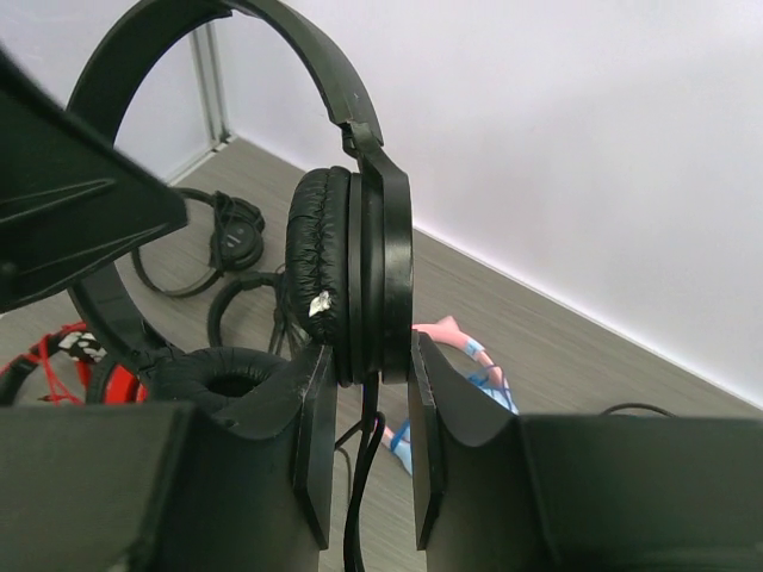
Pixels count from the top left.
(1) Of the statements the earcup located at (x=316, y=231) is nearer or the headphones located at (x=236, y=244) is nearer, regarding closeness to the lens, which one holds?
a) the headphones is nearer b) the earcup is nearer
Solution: b
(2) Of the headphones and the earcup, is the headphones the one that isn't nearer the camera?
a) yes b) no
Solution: a
